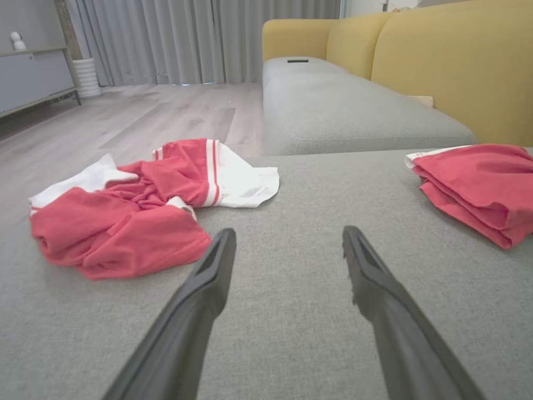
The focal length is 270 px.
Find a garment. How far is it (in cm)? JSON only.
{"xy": [116, 228], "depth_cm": 23.3}
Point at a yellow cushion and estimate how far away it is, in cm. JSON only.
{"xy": [355, 31], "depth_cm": 179.2}
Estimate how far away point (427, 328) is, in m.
0.062
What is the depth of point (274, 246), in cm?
27.0
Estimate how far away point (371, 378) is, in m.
0.179
